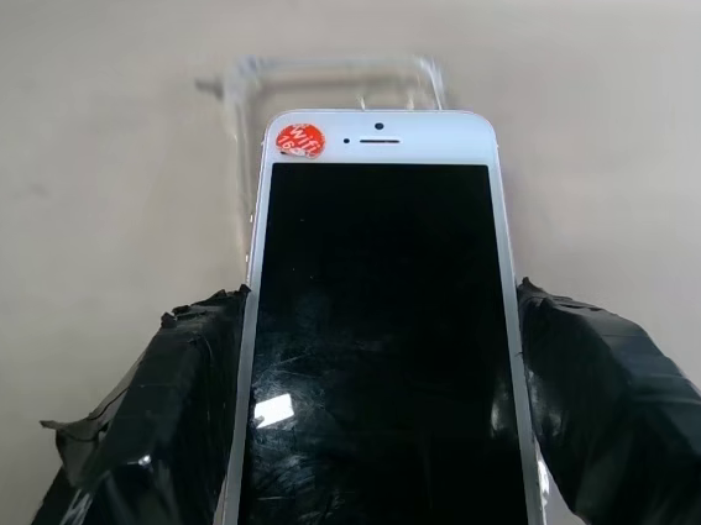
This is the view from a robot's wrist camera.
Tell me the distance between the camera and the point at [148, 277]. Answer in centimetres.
Somewhere near 10.7 centimetres.
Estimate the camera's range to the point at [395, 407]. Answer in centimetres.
I'd estimate 8.9 centimetres.
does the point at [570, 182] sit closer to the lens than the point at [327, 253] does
Nope
